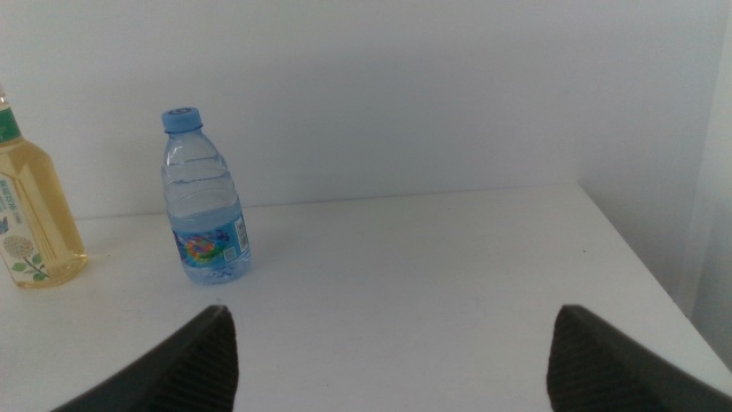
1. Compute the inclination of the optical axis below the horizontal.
roughly 24 degrees
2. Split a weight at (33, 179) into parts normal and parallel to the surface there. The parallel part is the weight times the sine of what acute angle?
roughly 89 degrees
